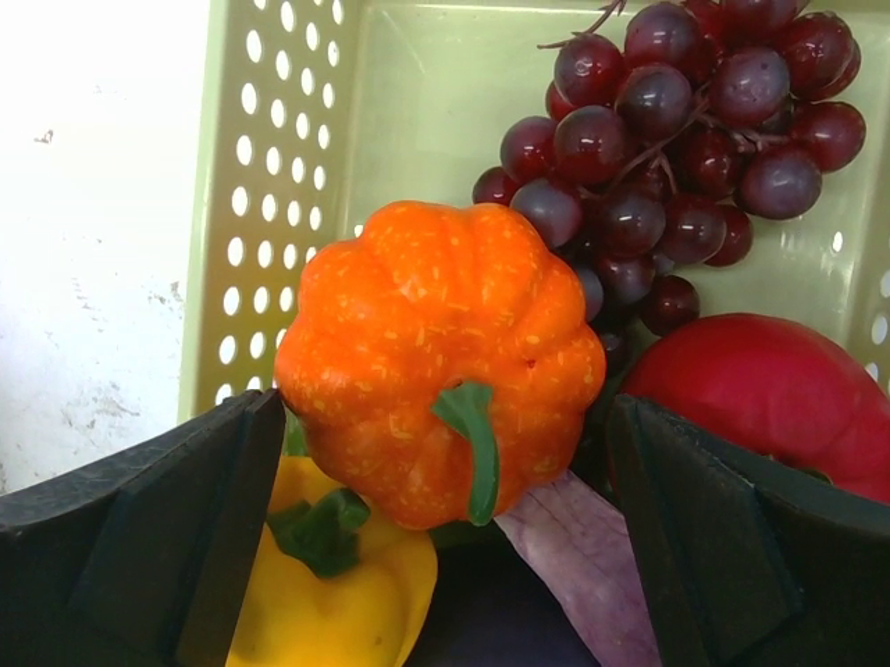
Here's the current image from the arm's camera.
What is the forward (approach-axis) distance from the jaw tips to the basket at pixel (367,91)? Tell me briefly.
Answer: Roughly 14.4 cm.
Based on this wrist cam shot, is the yellow pepper left of where the TCP is now?
Answer: yes
Does aligning the hand with the basket involve moving right?
Answer: no
